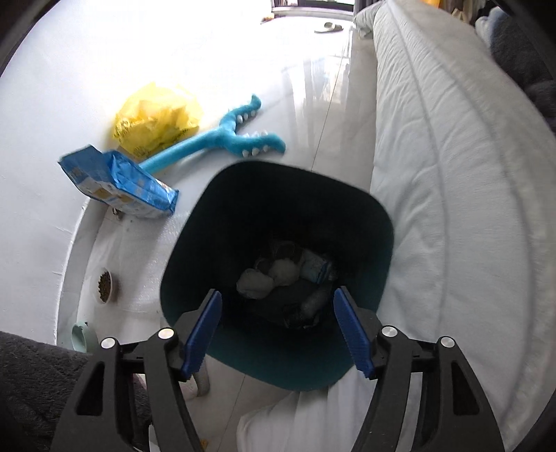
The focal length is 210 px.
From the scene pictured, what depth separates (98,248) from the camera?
0.572 m

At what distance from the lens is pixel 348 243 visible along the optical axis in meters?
0.309

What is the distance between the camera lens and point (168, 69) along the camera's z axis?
64.3cm

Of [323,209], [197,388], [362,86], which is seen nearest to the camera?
[323,209]

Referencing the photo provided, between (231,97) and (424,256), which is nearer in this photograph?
(424,256)

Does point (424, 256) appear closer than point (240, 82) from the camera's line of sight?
Yes

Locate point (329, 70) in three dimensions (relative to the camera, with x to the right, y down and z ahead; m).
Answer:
(0.223, -0.708, 0.704)

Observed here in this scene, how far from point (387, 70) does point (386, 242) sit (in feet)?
1.074

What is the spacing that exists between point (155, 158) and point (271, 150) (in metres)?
0.366

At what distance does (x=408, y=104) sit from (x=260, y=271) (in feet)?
1.289

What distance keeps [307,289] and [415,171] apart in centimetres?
33.9

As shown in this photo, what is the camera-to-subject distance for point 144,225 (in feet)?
1.846

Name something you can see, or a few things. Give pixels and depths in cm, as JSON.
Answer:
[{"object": "yellow bag", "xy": [156, 118], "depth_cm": 54.1}, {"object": "bin", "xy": [195, 250], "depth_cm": 25.2}]

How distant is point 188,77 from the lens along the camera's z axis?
0.775m

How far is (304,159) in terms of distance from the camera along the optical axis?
0.566 meters

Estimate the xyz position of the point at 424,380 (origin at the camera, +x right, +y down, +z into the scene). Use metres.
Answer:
(0.063, 0.062, 0.058)

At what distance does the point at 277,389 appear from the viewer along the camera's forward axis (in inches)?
15.50

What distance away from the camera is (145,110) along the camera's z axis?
532 millimetres
